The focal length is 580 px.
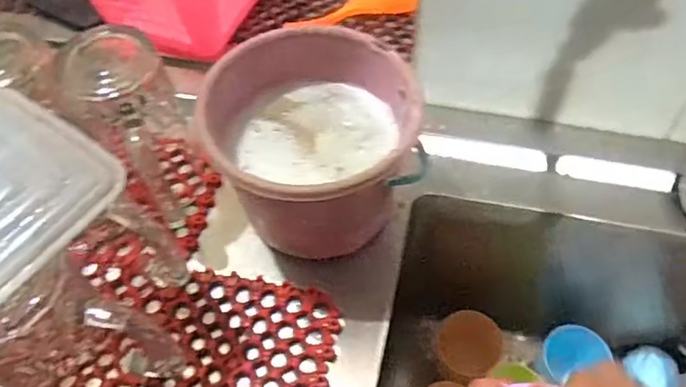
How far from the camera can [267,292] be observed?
50.4cm

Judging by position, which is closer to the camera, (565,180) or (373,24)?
(565,180)

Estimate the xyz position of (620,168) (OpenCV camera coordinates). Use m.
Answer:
(0.270, -0.025, 0.568)

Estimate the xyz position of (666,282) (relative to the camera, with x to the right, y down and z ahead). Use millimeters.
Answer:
(408, 112, 735)

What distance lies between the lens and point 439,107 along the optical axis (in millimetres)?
599

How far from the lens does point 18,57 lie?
1.527 ft

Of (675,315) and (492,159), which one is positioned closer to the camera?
(492,159)

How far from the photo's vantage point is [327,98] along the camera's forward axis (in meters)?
0.511

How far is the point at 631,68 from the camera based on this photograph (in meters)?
0.518

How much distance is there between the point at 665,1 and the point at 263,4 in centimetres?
44.5

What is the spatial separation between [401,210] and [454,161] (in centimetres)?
8.2

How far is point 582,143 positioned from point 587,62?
9.5 cm

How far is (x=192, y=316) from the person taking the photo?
0.495 meters

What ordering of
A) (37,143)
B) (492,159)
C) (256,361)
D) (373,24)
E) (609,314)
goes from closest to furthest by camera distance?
(37,143) → (256,361) → (492,159) → (373,24) → (609,314)

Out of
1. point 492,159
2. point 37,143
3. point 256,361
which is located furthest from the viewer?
point 492,159

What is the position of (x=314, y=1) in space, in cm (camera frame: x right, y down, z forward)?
(-3.5, -23.7, 72.0)

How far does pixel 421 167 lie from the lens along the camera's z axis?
0.471 m

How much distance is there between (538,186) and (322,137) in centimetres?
23.1

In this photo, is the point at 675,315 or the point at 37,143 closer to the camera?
the point at 37,143

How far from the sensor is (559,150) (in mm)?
589

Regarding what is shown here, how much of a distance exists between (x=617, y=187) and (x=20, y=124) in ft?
1.685

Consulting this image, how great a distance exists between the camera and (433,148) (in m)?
0.590

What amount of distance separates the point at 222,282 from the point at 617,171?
0.390 metres
